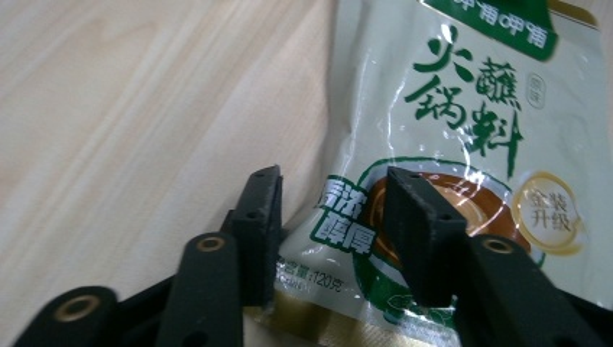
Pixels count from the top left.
[request] Checking: how far is point 159,125 from my camera right now, in m?
[reply] Roughly 0.123 metres.
[request] Is point 211,45 more remote from the camera than the pouch at 463,145?
[reply] Yes.
[request] Find the distance between point 159,125 and the pouch at 463,145. Use m.
[reply] Roughly 0.112 metres.
[request] does point 486,67 sit closer to the lens than point 317,271 does
[reply] No.
[request] I'm wondering how far point 317,271 is from point 207,138. Use m.
[reply] Roughly 0.068 metres.
[request] Work out how far point 401,271 is from point 211,45. Use m.
[reply] Roughly 0.118 metres.
